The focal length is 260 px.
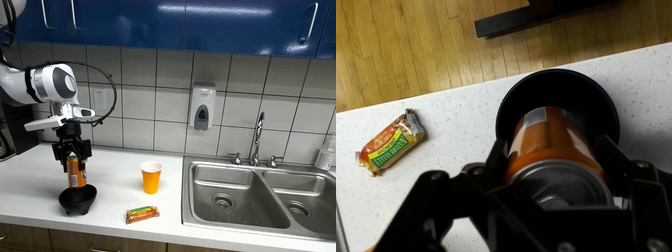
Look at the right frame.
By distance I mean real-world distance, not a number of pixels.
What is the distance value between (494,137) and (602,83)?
15.1 cm

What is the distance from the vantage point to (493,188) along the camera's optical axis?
108 mm

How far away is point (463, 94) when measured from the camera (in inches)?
13.57

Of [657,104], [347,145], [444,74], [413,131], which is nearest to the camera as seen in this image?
[657,104]

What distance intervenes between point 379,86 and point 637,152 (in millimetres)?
1444

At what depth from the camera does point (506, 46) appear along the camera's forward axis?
1.262 m

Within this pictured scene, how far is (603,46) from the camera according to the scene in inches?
45.92

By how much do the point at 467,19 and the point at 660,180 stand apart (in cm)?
131.7

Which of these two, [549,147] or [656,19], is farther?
[656,19]

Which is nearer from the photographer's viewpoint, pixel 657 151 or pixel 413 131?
pixel 657 151

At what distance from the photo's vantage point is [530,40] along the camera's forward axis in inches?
48.60

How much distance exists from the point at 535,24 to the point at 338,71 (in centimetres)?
117.1

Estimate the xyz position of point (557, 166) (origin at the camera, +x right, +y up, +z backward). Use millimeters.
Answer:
(25, -19, -120)

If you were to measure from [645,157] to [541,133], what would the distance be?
0.219 meters

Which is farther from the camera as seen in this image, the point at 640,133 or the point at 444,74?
the point at 444,74

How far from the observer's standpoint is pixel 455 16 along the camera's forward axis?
1293 mm

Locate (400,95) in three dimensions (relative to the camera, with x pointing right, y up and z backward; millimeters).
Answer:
(-575, 168, -1419)

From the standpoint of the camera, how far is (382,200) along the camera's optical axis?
393mm

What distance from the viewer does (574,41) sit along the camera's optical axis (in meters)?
1.193

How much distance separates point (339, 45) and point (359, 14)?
0.224 m

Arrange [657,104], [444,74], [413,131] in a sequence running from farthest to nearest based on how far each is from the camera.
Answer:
1. [444,74]
2. [413,131]
3. [657,104]

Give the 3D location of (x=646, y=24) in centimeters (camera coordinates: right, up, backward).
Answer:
(61.5, 43.9, -111.7)

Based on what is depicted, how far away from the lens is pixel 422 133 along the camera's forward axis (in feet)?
1.157
